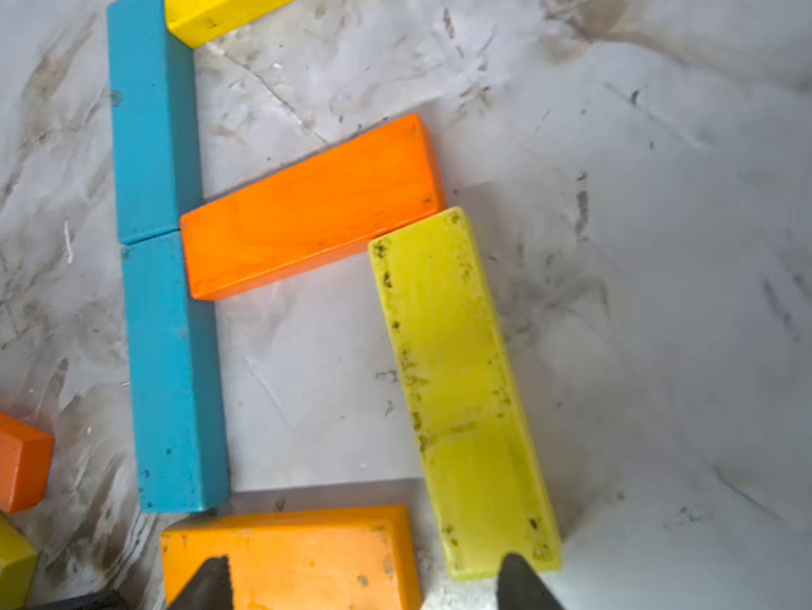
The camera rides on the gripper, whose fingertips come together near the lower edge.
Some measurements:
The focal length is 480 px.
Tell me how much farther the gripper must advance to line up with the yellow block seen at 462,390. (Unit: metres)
0.042 metres ahead.
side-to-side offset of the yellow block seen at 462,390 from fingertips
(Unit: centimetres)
Looks like 2.5 centimetres right.
